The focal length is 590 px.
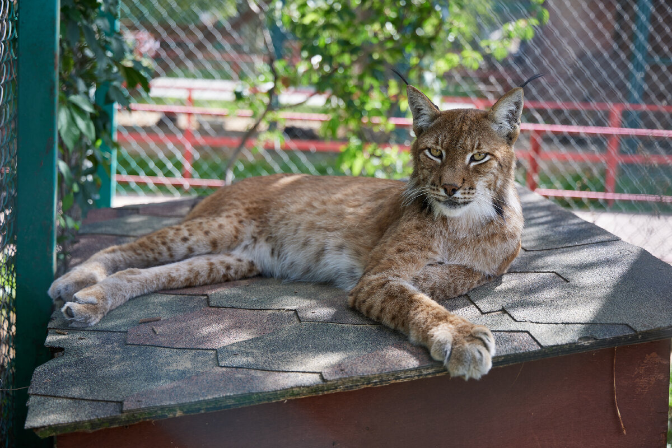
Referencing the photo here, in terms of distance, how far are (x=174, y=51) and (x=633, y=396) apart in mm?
9686

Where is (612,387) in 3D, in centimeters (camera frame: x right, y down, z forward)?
(122, 72, 260)

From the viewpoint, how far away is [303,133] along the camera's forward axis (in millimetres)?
10922

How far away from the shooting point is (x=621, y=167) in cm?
771

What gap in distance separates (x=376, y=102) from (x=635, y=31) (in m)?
4.54

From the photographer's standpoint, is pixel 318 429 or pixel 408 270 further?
pixel 408 270

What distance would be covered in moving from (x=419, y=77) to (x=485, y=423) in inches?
179

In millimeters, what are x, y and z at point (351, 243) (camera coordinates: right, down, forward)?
(95, 118, 3506)

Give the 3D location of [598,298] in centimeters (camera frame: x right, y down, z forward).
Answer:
(126, 36, 282)

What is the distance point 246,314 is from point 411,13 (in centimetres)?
390

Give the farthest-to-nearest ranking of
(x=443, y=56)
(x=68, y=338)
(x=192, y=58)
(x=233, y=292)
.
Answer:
(x=192, y=58) > (x=443, y=56) > (x=233, y=292) > (x=68, y=338)

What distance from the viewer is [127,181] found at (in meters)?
7.90

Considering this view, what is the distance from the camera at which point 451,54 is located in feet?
20.4

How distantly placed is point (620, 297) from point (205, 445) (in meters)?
2.00

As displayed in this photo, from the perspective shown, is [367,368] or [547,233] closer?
[367,368]

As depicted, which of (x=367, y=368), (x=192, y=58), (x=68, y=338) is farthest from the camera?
(x=192, y=58)

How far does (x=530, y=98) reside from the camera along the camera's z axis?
35.6 ft

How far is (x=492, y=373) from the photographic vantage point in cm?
247

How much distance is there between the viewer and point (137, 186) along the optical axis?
27.8 ft

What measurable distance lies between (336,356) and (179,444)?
27.1 inches

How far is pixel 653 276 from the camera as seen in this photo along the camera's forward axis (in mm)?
2998

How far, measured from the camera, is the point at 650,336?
247 centimetres
